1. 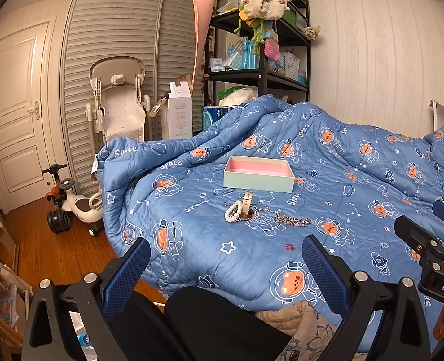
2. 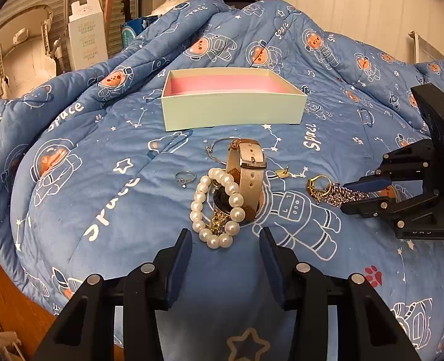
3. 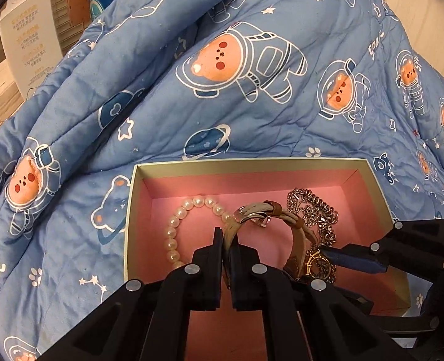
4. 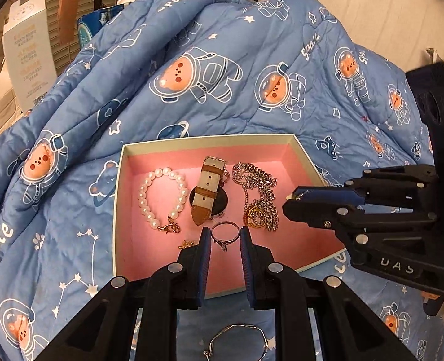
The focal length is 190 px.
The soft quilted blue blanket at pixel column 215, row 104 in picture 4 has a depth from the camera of nine inches.
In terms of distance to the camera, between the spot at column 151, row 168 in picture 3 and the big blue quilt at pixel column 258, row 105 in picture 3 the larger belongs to the big blue quilt at pixel column 258, row 105 in picture 3.
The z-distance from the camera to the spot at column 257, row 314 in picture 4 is five inches.
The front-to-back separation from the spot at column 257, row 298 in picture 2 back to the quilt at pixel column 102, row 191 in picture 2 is two inches.
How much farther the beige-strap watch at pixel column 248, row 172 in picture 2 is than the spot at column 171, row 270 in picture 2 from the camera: two inches.
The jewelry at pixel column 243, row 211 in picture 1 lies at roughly fifteen inches from the camera.
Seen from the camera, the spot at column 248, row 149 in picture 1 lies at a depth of twenty-seven inches.
